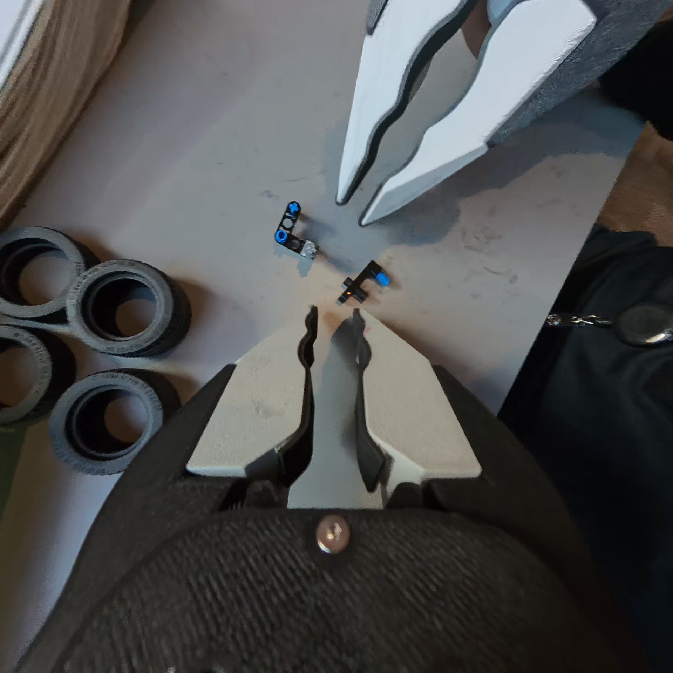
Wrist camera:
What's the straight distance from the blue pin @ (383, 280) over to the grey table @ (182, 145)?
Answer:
Best guess: 13.3 centimetres.
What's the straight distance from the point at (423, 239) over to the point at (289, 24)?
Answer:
Best guess: 15.6 centimetres.
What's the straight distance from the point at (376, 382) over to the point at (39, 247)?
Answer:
Best guess: 16.9 centimetres.
